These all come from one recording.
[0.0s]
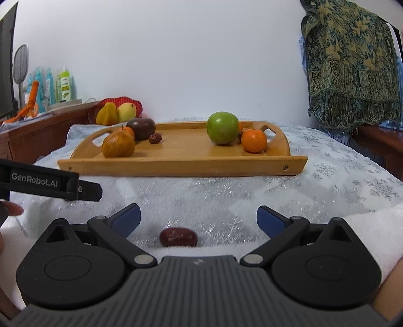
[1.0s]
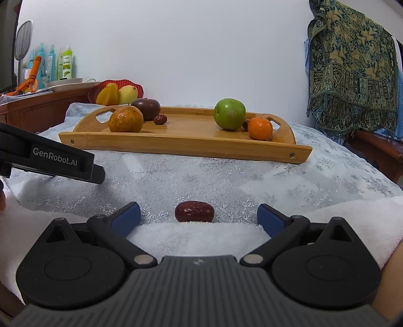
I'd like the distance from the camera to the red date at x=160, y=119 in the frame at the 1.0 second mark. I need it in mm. approx. 347mm
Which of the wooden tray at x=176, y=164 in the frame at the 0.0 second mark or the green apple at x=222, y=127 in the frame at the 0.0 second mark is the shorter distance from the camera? the wooden tray
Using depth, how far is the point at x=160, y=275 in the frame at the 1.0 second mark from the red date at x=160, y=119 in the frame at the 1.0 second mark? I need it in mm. approx. 326mm
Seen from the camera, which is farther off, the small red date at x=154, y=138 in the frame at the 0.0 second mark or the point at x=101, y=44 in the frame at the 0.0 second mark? the point at x=101, y=44 in the frame at the 0.0 second mark
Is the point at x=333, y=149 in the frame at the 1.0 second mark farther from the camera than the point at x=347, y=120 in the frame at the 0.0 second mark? no
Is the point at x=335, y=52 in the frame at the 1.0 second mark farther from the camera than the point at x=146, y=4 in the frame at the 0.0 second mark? no
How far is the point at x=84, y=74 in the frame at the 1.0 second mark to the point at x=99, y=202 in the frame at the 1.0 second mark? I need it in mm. approx. 884mm
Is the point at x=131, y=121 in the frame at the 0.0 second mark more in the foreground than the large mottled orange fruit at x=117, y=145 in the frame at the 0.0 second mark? no
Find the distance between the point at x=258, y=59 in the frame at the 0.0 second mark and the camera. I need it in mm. approx. 664mm
